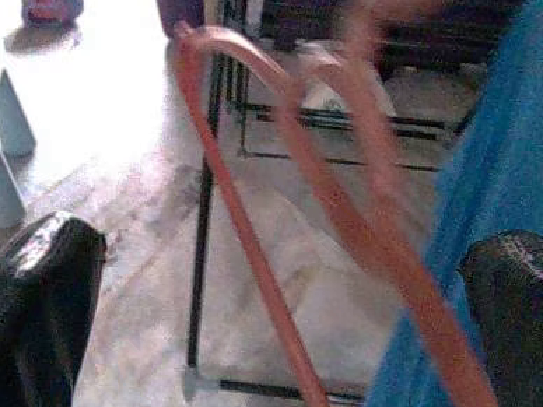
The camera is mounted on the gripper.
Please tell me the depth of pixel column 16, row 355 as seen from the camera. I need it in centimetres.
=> ~6.3 centimetres
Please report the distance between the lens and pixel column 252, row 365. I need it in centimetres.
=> ~91.4 centimetres
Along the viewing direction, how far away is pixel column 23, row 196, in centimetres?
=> ~111.7 centimetres
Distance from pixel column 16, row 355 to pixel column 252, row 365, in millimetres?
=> ~886 millimetres
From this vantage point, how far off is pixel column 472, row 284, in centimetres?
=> ~10.3 centimetres
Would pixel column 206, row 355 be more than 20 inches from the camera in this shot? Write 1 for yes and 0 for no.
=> 1
